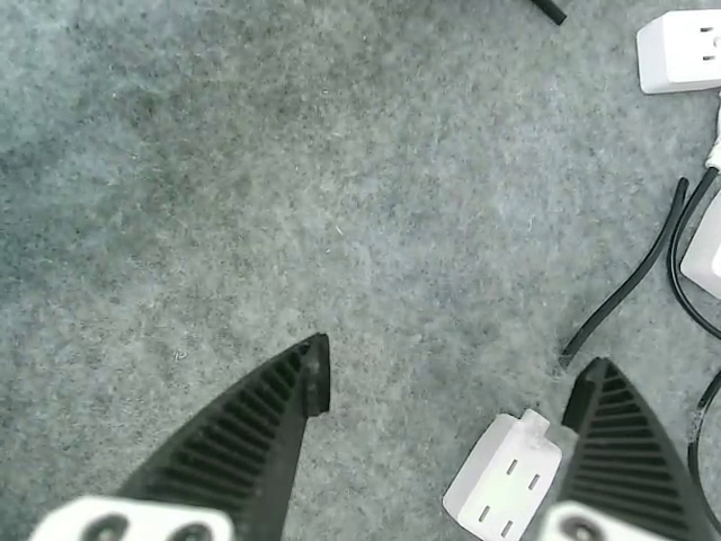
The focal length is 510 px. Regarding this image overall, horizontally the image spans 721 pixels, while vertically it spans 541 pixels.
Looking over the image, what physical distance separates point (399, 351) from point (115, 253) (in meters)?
0.122

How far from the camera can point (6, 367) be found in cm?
19.5

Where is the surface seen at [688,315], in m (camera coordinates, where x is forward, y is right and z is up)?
(0.244, 0.151, -0.021)

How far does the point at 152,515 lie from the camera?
0.231 feet

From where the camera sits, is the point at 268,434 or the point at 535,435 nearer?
the point at 268,434

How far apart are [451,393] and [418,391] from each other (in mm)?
15

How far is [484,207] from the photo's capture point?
22.5 centimetres

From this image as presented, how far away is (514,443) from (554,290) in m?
0.070

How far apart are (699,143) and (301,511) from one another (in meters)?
0.248

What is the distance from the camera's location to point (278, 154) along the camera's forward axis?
0.689ft

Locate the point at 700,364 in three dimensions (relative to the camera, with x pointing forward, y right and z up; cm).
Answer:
(24.5, 15.8, -4.5)

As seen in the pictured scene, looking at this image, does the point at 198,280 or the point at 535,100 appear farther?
the point at 535,100

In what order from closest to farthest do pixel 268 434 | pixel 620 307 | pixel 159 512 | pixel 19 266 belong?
1. pixel 159 512
2. pixel 268 434
3. pixel 19 266
4. pixel 620 307

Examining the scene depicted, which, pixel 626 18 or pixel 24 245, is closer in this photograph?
pixel 24 245

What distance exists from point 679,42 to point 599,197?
7.2cm

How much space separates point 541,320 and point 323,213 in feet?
0.358

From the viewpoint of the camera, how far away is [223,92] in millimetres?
206

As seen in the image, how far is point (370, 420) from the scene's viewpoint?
0.720ft

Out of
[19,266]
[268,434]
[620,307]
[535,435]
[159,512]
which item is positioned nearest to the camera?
[159,512]

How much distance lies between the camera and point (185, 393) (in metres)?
0.207

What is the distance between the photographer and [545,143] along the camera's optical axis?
22.9cm

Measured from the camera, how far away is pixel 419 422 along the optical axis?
0.223 m

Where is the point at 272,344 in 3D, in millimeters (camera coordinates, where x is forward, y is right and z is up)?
(212, -42, -31)
